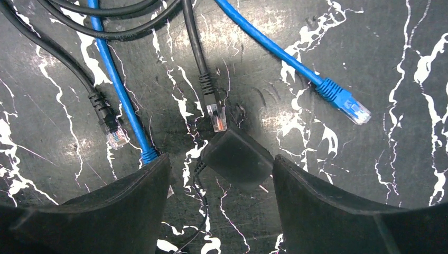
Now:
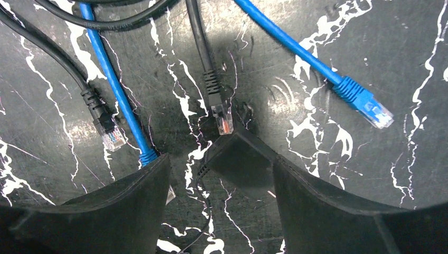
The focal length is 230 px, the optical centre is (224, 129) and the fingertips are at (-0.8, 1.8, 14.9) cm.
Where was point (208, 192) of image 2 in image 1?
[205, 190]
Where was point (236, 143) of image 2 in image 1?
[229, 139]
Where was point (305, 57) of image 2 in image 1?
[290, 61]
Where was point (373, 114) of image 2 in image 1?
[352, 111]
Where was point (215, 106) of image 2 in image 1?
[210, 105]
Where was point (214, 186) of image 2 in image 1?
[210, 184]
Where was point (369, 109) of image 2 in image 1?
[348, 107]
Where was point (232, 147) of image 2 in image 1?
[226, 143]
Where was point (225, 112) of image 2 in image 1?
[219, 112]
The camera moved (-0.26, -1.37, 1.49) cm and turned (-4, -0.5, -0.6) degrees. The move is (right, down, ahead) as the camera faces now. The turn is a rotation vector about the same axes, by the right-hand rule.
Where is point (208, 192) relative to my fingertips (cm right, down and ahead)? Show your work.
In image 1: (205, 190)
Lens distortion: small
Corrected for the turn = (205, 190) rotated by (4, 0.5, 0.6) degrees = (207, 173)
Disparity in y = 173 - 192 = -19 px
Pixels from centre = 173 - 129 = 44 px
Depth = (focal length * move down - pixels from centre * move ahead) / disparity = (230 * (-1.37) - 44 * 1.49) / (-19) = (-315.1 - 65.56) / (-19) = -380.66 / (-19) = 20.0 cm
Right of the camera = (x - centre x) * depth / focal length = (208 - 224) * 20.0 / 230 = -1.4 cm
Down from the camera = (y - centre y) * depth / focal length = (192 - 129) * 20.0 / 230 = 5.5 cm
From the fingertips = (right, down, depth) - fingertips = (-1.4, 5.5, 20.0) - (-0.8, 1.8, 14.9) = (-0.6, 3.7, 5.1) cm
Is that point where the fingertips would close? no
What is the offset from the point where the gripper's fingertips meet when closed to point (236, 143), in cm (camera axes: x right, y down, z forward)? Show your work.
In image 1: (229, 139)
Lens distortion: small
Corrected for the turn = (229, 139) rotated by (4, 0.5, 0.6) degrees = (231, 123)
Disparity in y = 123 - 143 = -20 px
Pixels from centre = 123 - 129 = -6 px
Depth = (focal length * move down - pixels from centre * move ahead) / disparity = (230 * (-1.37) - (-6) * 1.49) / (-20) = (-315.1 - (-8.94)) / (-20) = -306.16 / (-20) = 15.3 cm
Right of the camera = (x - centre x) * depth / focal length = (236 - 224) * 15.3 / 230 = 0.8 cm
Down from the camera = (y - centre y) * depth / focal length = (143 - 129) * 15.3 / 230 = 0.9 cm
From the fingertips = (right, down, depth) - fingertips = (0.8, 0.9, 15.3) - (-0.8, 1.8, 14.9) = (1.6, -0.9, 0.4) cm
Is that point where the fingertips would close? maybe
